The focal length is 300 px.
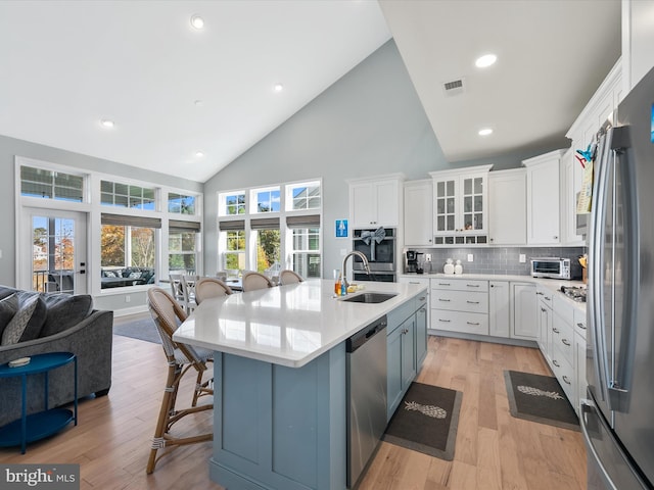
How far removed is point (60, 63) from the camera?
12.4 feet

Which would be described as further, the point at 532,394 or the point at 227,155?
the point at 227,155

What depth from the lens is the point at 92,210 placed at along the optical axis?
541 cm

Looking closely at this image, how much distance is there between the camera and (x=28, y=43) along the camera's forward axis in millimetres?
3475

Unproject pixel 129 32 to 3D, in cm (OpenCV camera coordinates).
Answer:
(-241, -260, 370)

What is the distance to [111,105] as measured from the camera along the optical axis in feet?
15.0

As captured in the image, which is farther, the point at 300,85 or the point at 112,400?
the point at 300,85

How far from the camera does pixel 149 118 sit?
5008 millimetres

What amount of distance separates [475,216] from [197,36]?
14.8 ft

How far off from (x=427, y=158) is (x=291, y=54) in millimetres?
2710

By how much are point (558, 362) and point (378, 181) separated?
3203 millimetres

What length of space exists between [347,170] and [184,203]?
13.5 ft

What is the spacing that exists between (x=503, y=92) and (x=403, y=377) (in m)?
2.68

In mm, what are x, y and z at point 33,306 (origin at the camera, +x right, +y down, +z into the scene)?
(-2239, 471, 2312)

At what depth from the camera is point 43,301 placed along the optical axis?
2.42m

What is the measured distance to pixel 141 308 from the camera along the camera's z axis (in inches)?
240

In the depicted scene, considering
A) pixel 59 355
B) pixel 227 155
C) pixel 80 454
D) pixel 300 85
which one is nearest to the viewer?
pixel 80 454

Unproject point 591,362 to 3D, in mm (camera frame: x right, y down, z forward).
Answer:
(964, 431, 1107)

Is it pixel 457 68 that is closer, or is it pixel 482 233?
pixel 457 68

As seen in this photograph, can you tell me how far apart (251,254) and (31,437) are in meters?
5.07

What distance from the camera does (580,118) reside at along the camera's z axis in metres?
2.76

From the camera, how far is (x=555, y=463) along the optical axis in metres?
1.81

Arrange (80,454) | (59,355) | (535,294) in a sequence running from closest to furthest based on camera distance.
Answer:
(80,454), (59,355), (535,294)
